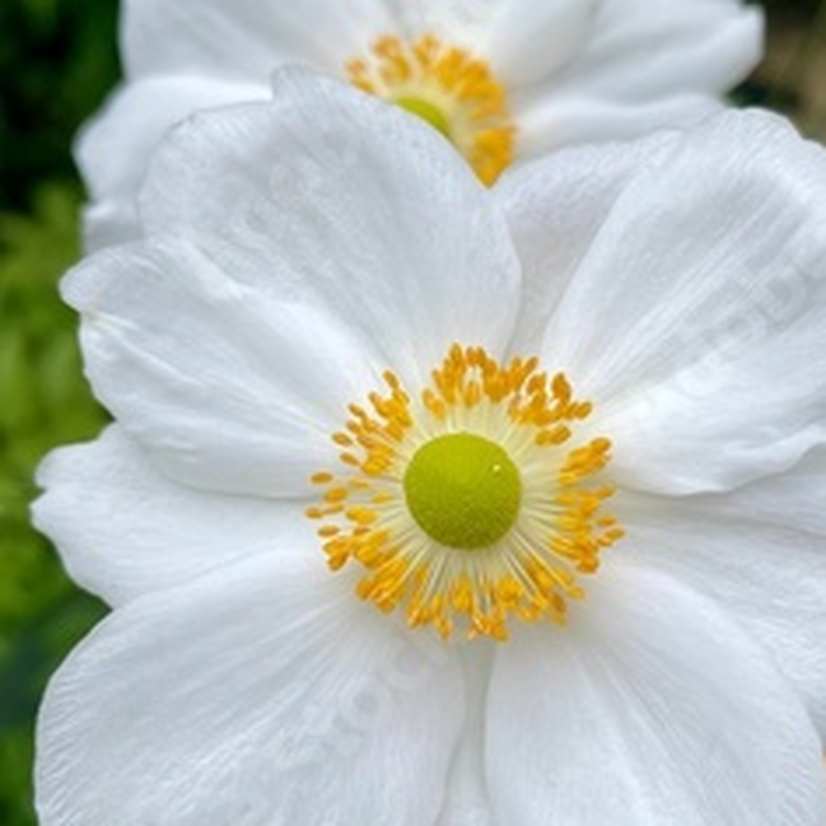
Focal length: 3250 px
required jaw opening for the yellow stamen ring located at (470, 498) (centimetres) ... 2.4
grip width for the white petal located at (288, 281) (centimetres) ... 3.5
